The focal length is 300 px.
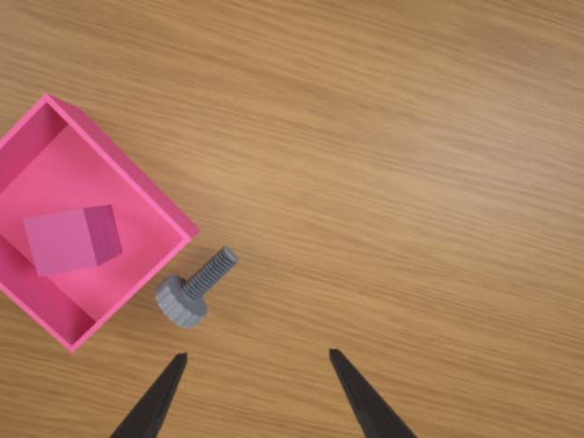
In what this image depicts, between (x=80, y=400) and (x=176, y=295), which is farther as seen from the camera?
(x=80, y=400)

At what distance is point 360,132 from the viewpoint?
224 millimetres

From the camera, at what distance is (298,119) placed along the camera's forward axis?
0.710ft

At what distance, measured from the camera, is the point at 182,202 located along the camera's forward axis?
211 millimetres

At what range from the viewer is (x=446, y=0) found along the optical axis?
222 millimetres

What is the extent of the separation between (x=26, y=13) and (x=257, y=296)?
25.5 centimetres

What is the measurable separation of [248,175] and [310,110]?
0.212 ft

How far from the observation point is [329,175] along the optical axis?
0.225 m

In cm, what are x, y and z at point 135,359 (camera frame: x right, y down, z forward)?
(-12.3, 11.0, 21.9)

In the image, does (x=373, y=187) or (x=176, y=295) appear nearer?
(x=176, y=295)

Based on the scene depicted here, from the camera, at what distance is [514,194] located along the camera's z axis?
0.809 feet

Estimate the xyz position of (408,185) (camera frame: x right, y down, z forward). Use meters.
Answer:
(0.086, -0.025, 0.234)

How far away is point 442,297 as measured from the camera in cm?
24.9

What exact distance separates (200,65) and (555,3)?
0.842ft

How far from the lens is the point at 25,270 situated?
0.188 meters
